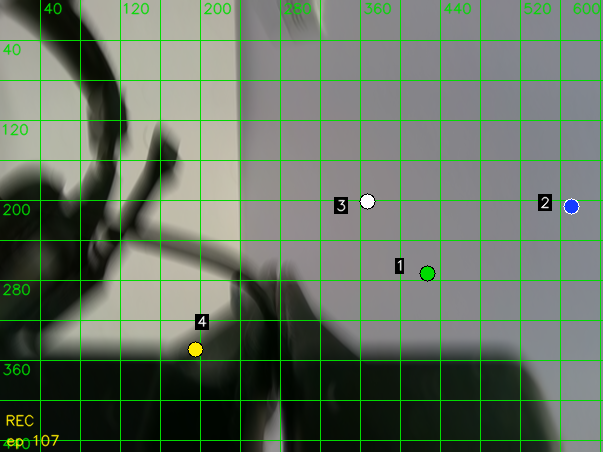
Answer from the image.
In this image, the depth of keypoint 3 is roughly 65.4 cm.
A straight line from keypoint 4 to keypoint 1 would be 60.6 cm long.
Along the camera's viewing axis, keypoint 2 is 53.7 cm out.
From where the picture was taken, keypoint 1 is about 64.1 cm away.
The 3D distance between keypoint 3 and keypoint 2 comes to 27.7 cm.
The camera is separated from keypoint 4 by 7.8 cm.
